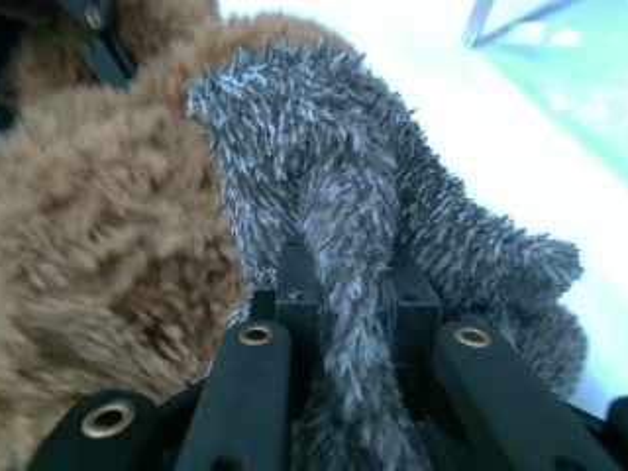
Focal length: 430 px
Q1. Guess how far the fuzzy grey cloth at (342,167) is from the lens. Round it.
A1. Approx. 10 centimeters

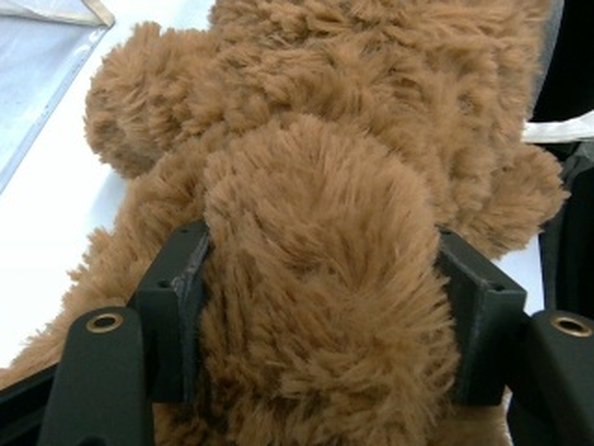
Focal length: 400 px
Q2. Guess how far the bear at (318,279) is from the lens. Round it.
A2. Approx. 8 centimeters

